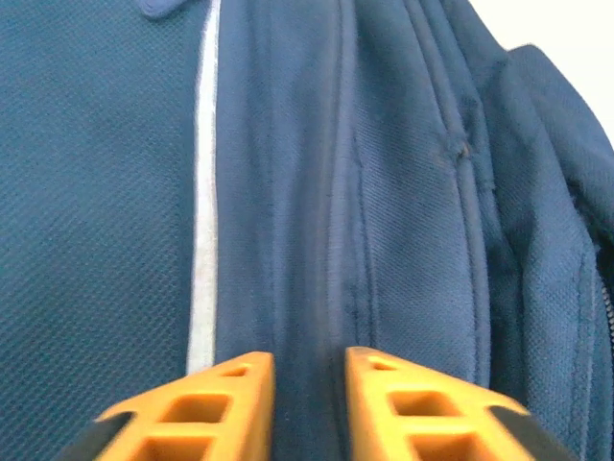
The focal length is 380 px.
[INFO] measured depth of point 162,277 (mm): 101
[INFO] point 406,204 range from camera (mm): 112
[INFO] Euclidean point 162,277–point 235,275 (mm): 20
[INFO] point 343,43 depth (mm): 114
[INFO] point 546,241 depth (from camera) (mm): 106
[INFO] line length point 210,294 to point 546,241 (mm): 95
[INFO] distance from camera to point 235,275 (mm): 100
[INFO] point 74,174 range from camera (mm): 103
